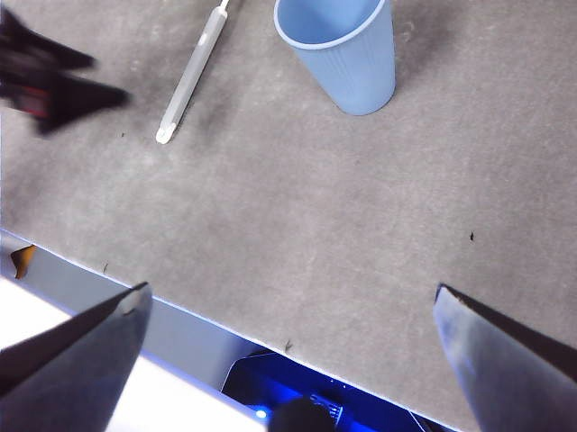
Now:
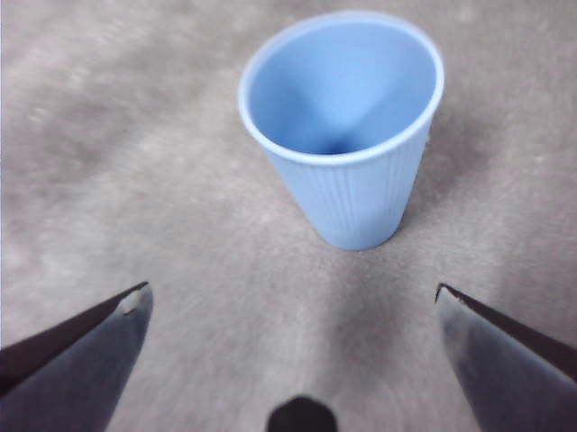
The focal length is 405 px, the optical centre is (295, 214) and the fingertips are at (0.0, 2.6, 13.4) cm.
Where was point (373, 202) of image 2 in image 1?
[363, 71]
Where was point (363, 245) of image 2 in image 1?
[369, 110]
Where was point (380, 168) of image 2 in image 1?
[360, 46]
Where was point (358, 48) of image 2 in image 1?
out of view
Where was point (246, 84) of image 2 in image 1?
[277, 4]
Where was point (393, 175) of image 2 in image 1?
[371, 51]
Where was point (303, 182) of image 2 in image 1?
[317, 64]
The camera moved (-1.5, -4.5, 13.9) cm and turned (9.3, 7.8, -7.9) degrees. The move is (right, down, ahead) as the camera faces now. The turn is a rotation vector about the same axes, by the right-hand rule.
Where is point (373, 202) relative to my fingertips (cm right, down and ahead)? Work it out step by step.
Match in image 1: (363, 71)
Lens distortion: small
Without the rotation = (363, 71) rotated by (-9.3, -7.8, 7.9) degrees = (319, 149)
Disparity in x = 319 − 373 = -54 px
Pixels from centre = 319 − 295 = 24 px
Depth = (focal length × move right − pixels from centre × move ahead) ÷ disparity = (405 × (-1.5) − 24 × 13.9) ÷ (-54) = (-607.5 − 333.6) ÷ (-54) = -941.1 ÷ (-54) = 17.4 cm
Right of the camera = (x − centre x) × depth ÷ focal length = (373 − 295) × 17.4 ÷ 405 = 3.4 cm
Down from the camera = (y − centre y) × depth ÷ focal length = (202 − 214) × 17.4 ÷ 405 = -0.5 cm
Offset = (right, down, depth) − fingertips = (3.4, -0.5, 17.4) − (0.0, 2.6, 13.4) = (3.4, -3.1, 4.0) cm
Between the fingers? no
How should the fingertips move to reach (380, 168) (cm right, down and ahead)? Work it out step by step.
Match in image 1: (360, 46)
Lens distortion: small
Without the rotation = (360, 46) rotated by (-9.3, -7.8, 7.9) degrees = (319, 127)
Disparity in x = 319 − 380 = -61 px
Pixels from centre = 319 − 295 = 24 px
Depth = (focal length × move right − pixels from centre × move ahead) ÷ disparity = (405 × (-1.5) − 24 × 13.9) ÷ (-61) = (-607.5 − 333.6) ÷ (-61) = -941.1 ÷ (-61) = 15.4 cm
Right of the camera = (x − centre x) × depth ÷ focal length = (380 − 295) × 15.4 ÷ 405 = 3.2 cm
Down from the camera = (y − centre y) × depth ÷ focal length = (168 − 214) × 15.4 ÷ 405 = -1.7 cm
Offset = (right, down, depth) − fingertips = (3.2, -1.7, 15.4) − (0.0, 2.6, 13.4) = (3.2, -4.3, 2.0) cm
Between the fingers? no
